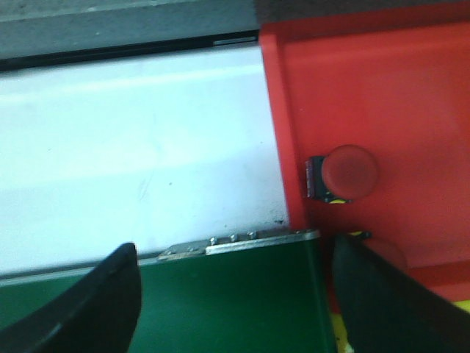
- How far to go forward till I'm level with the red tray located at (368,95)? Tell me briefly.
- 23.0 cm ahead.
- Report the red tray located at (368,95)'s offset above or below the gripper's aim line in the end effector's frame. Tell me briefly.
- You need 1.7 cm up.
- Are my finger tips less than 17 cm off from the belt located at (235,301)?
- Yes.
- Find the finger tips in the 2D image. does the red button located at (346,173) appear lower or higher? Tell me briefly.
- The red button located at (346,173) is higher in the 2D image.
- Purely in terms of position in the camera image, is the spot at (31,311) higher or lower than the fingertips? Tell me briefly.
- The spot at (31,311) is lower in the camera image.
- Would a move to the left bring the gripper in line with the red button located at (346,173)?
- No.
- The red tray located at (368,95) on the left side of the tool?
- No.
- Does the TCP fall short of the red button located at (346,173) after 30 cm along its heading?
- No.
